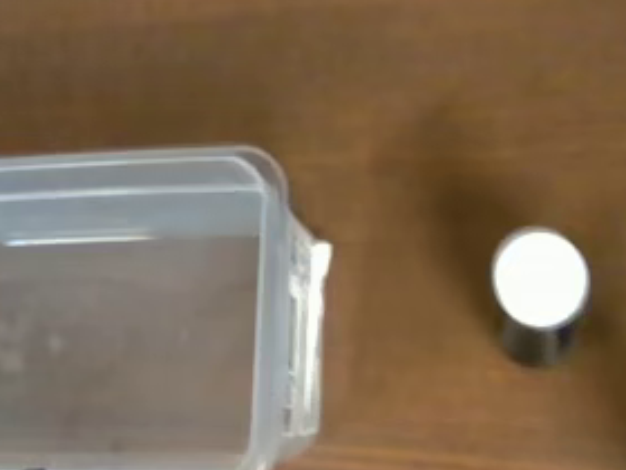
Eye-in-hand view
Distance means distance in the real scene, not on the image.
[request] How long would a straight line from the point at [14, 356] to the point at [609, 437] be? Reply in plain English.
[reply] Straight-line distance, the point at [14, 356] to the point at [609, 437]: 314 millimetres.
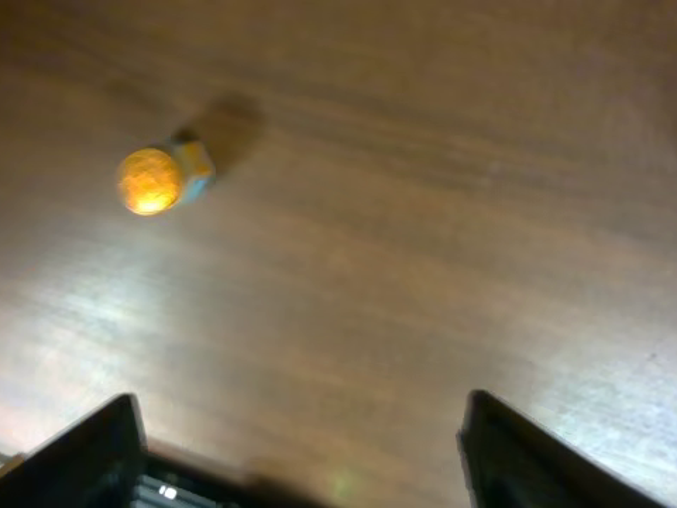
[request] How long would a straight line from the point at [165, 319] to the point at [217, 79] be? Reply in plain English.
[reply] Straight-line distance, the point at [165, 319] to the point at [217, 79]: 193 millimetres.
